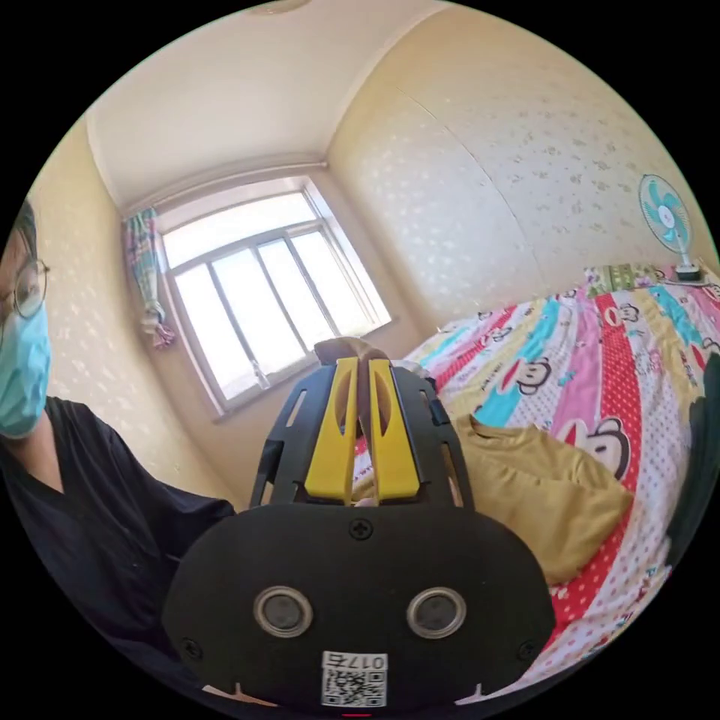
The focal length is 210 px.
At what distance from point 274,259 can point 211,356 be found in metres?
1.193

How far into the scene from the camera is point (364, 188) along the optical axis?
182.1 centimetres

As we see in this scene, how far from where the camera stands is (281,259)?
2.010 m

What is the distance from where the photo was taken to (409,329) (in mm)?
2296

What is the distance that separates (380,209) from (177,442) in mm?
2865

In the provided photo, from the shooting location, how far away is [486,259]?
1.363m

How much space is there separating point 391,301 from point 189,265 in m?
2.209

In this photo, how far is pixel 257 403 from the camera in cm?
172.0

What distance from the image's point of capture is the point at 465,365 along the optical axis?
0.959 metres

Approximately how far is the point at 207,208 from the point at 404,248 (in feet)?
7.470

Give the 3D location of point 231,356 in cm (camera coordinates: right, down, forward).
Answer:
(-118.9, -10.1, 173.9)

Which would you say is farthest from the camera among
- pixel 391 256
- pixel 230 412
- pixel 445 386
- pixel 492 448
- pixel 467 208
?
pixel 391 256

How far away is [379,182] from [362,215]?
493mm

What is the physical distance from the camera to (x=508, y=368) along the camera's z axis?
27.40 inches

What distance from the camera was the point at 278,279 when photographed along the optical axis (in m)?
1.983

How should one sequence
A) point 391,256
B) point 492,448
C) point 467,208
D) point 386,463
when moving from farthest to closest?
point 391,256, point 467,208, point 492,448, point 386,463

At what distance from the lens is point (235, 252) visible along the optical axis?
1.793 meters

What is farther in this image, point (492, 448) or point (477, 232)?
point (477, 232)

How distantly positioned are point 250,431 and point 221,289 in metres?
1.392

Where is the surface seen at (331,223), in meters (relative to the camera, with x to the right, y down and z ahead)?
(-0.334, -1.690, 2.120)

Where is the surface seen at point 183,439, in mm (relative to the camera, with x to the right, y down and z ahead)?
(-1449, 588, 1307)

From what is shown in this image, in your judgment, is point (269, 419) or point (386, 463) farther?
point (269, 419)

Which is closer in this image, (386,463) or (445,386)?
(386,463)
